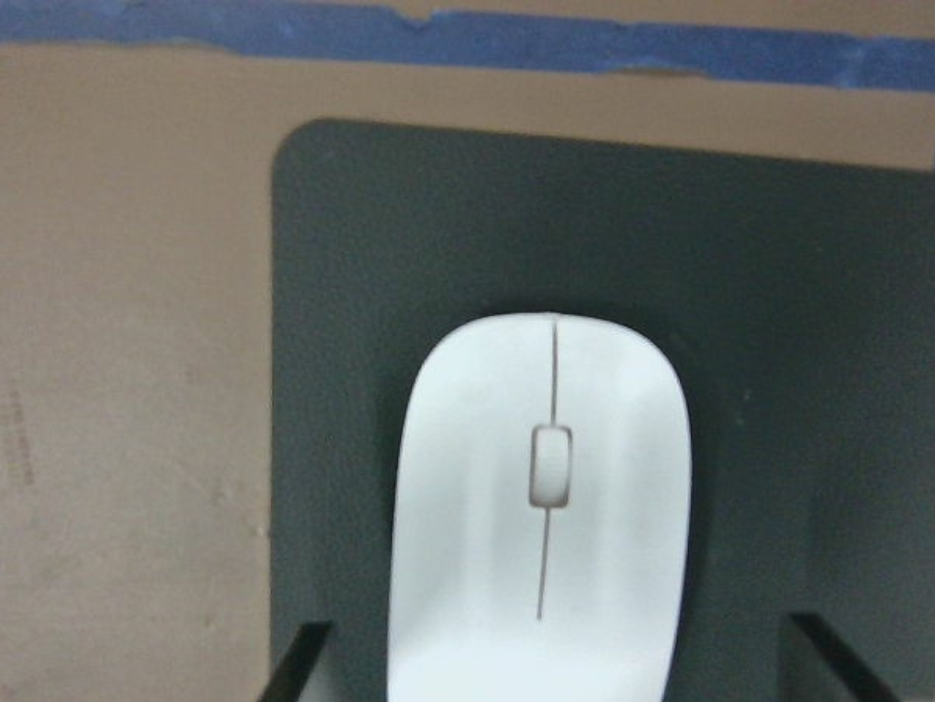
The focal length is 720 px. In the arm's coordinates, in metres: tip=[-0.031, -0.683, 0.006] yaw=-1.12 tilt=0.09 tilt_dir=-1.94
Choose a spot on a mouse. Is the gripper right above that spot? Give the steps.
Mouse: at (545, 497)
Going straight down, the gripper lands at: (554, 634)
Error right in the image: about -0.004 m
Error up in the image: about 0.036 m
Image right, in the arm's axes = (cos(yaw), sin(yaw)) = (cos(-1.12), sin(-1.12)) = (0.436, -0.900)
Image up, in the arm's axes = (-sin(yaw), cos(yaw)) = (0.900, 0.436)
Move = error right * image right + error up * image up = -0.004 * (0.436, -0.900) + 0.036 * (0.900, 0.436) = (0.031, 0.019) m
New position = tip + move = (-0.031, -0.683) + (0.031, 0.019) = (0.000, -0.664) m
Length of the move = sqrt(0.031^2 + 0.019^2) = 0.036 m
Lined up (within 0.02 m)? 0.036 >= 0.02, so no
